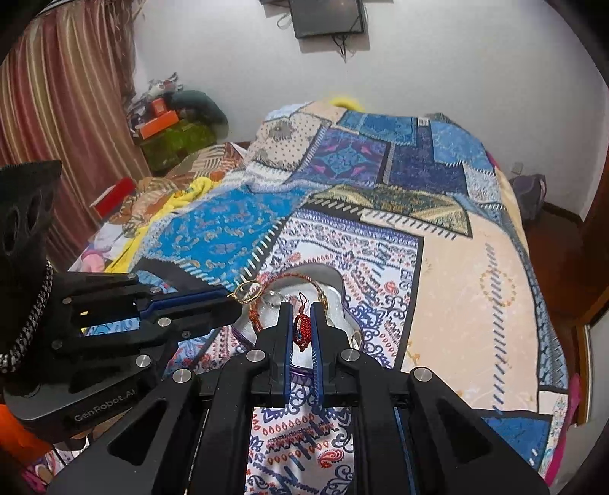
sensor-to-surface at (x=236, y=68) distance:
122.1 cm
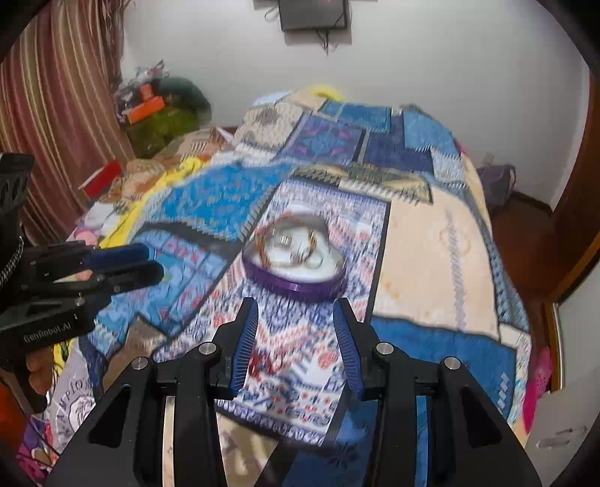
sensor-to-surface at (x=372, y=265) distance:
25.0 cm
